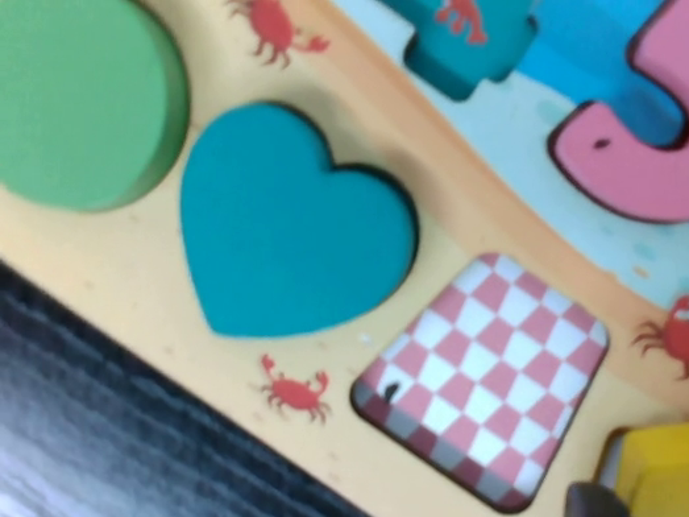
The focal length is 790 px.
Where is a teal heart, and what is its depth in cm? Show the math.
Position in the image: (299, 242)
Edge pixels: (280, 107), (316, 329)
Size in pixels = sqrt((316 - 280)^2 + (329 - 107)^2) = 225 px
Actual size: about 3.2 cm
Depth = focal length * actual size / size in pixels = 790 * 3.2 / 225 = 11.2 cm
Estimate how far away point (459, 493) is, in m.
0.13
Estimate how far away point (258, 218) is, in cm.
11.5
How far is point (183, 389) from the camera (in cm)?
12.7
